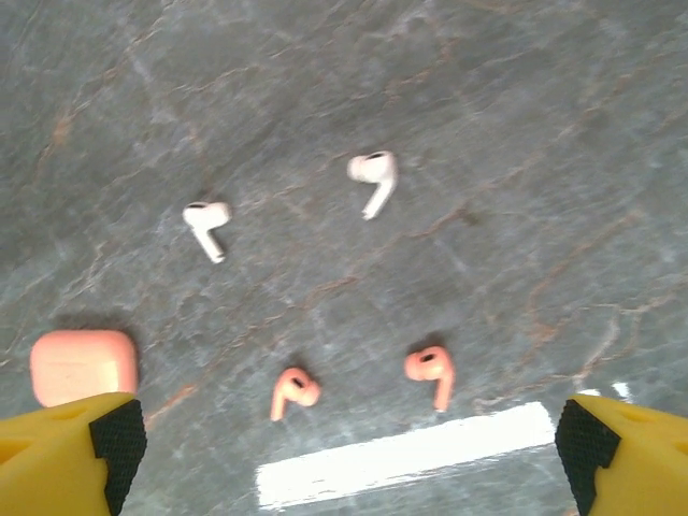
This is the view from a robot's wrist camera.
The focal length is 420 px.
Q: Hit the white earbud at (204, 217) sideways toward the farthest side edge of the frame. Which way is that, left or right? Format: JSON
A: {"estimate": "right"}
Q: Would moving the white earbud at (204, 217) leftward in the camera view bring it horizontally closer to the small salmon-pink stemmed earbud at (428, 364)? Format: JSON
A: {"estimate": "no"}
